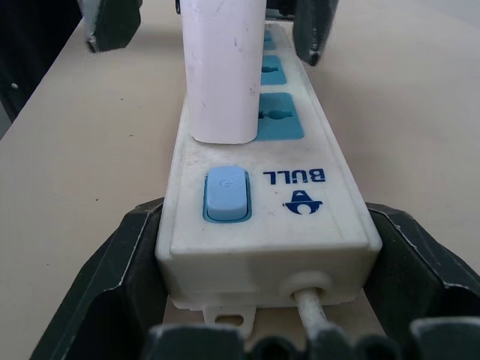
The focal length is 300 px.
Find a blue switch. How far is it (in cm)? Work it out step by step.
Position in the image: (226, 193)
Endpoints: (204, 194), (249, 194)
Size in the image = 249 - 204 = 45 px
Actual size ≈ 1.2 cm
Depth = focal length × actual size / size in the image = 300 × 1.2 / 45 = 8.0 cm
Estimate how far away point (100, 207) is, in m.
0.125
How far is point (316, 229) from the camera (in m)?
0.072
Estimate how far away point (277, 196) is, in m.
0.080
